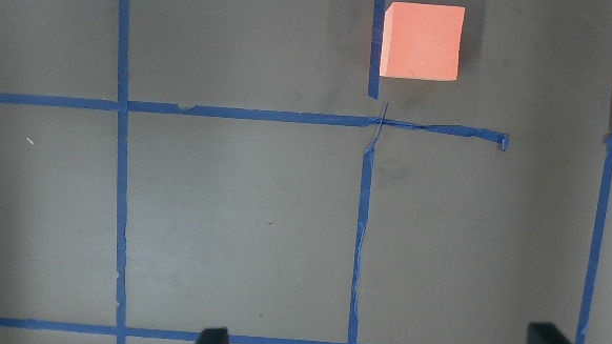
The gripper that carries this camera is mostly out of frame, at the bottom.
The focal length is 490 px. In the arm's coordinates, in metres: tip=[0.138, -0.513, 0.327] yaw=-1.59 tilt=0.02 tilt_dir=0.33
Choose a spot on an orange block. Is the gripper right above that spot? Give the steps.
Orange block: pixel (422, 33)
Going straight down, the gripper lands at: (355, 191)
Offset right in the image ≈ 0.056 m
Offset up in the image ≈ 0.142 m
Image right, in the arm's axes = (cos(yaw), sin(yaw)) = (cos(-1.59), sin(-1.59)) = (-0.019, -1.000)
Image up, in the arm's axes = (-sin(yaw), cos(yaw)) = (1.000, -0.019)
Move = offset right · image right + offset up · image up = 0.056 · (-0.019, -1.000) + 0.142 · (1.000, -0.019) = (0.141, -0.059) m
New position = tip + move = (0.138, -0.513) + (0.141, -0.059) = (0.279, -0.572) m
Distance to move = √(0.141² + (-0.059)²) = 0.153 m
Lined up (within 0.02 m)? 0.153 ≥ 0.02, so no
